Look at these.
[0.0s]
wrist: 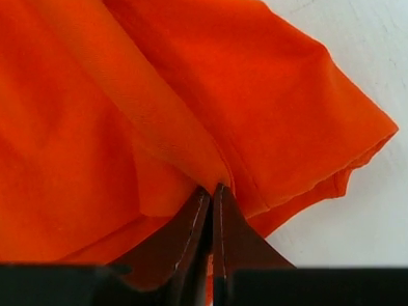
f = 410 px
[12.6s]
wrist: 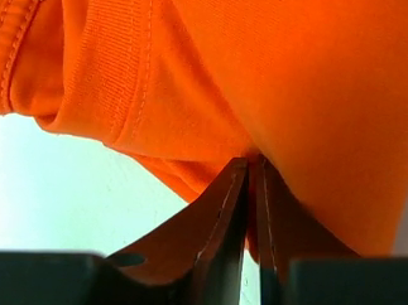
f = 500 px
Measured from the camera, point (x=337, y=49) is 11.3 cm away.
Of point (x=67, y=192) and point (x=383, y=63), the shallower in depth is point (x=383, y=63).
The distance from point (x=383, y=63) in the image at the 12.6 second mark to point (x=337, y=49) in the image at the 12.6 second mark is 1.1 cm.
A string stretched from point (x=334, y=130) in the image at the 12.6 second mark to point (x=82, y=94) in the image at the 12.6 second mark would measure 8.2 cm.
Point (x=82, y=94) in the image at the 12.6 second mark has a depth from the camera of 15.9 cm.
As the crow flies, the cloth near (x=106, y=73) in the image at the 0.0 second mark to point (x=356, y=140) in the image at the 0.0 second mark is 11.3 cm.
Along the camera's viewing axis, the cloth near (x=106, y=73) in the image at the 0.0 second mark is 16.6 cm out.
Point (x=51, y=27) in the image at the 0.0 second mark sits 17.5 cm from the camera.
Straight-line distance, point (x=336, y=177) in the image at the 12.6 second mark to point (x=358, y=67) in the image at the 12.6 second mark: 2.8 cm.
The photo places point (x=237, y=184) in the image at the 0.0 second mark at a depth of 18.9 cm.
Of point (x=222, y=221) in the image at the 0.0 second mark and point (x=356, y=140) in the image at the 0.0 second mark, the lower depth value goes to point (x=222, y=221) in the image at the 0.0 second mark.
